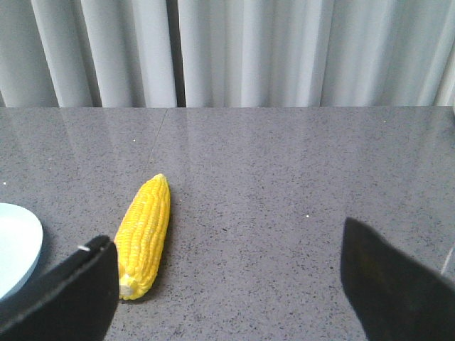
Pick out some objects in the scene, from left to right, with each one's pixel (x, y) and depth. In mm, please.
white plate: [20, 230], 404 mm
yellow corn cob: [139, 238], 342 mm

